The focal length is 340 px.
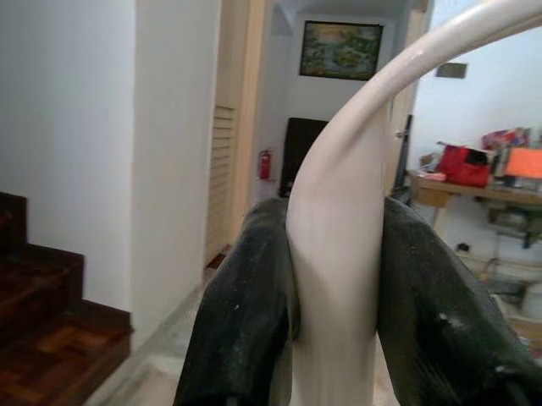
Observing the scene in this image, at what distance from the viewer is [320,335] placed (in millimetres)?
76

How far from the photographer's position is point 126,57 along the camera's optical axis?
2.938 ft

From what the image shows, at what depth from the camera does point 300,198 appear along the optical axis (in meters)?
0.068

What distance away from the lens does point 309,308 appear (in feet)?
0.242

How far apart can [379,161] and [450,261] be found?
22 millimetres

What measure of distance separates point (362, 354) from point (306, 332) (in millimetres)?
14

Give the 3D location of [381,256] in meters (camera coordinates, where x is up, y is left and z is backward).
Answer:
(-0.012, -0.023, -0.070)

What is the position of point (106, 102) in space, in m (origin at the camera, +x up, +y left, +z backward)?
(0.251, 0.439, -0.915)

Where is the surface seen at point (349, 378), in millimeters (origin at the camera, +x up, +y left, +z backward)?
(-42, -18, -79)

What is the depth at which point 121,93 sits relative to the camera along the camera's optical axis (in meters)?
0.902

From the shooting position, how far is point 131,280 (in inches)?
39.45

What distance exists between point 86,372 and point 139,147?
60.7 cm

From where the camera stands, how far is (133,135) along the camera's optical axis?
0.920 meters

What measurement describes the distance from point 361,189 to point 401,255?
1.5 centimetres

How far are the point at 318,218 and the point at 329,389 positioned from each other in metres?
0.044

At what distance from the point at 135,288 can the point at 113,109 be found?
1.709 feet

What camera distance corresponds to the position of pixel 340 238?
67 millimetres

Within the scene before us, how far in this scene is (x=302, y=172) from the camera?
0.225 ft
